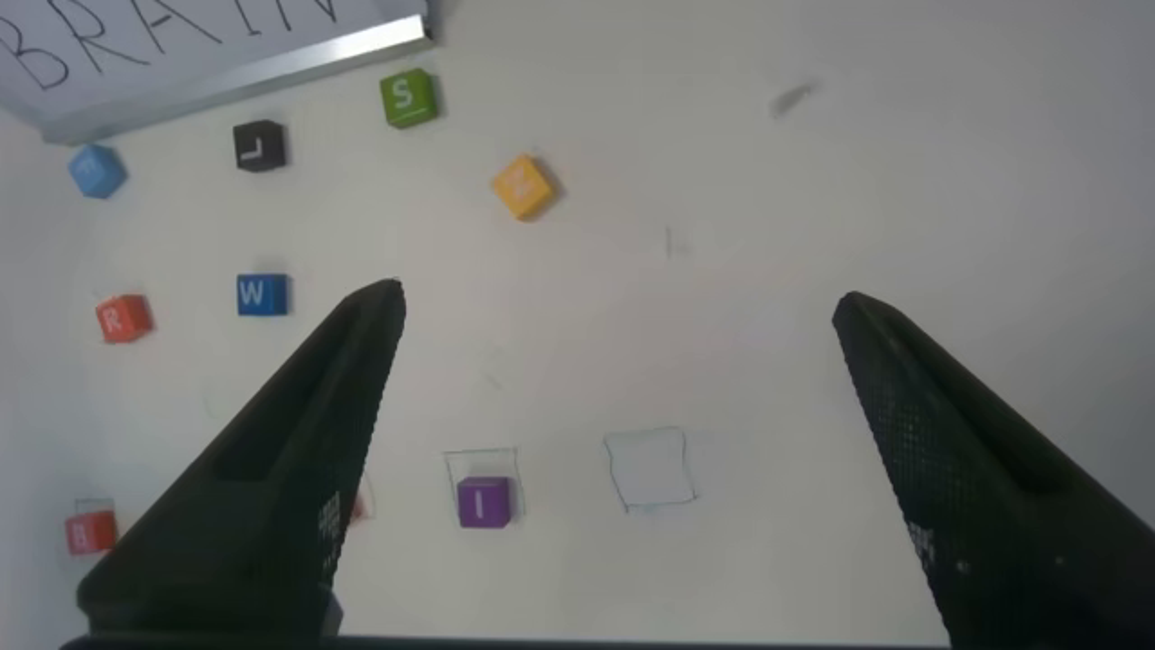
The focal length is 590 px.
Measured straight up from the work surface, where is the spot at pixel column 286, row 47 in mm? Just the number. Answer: 21
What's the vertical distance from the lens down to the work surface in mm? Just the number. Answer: 359
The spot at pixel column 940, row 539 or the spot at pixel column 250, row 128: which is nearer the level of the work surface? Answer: spot at pixel column 250, row 128
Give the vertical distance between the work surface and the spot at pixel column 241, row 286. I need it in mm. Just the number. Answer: 17
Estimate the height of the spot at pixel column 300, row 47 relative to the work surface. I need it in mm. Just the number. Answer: 19
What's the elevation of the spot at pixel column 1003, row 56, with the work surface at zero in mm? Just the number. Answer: 0
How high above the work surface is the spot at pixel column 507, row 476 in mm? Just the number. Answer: 0
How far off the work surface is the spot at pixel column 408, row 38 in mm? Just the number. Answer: 17
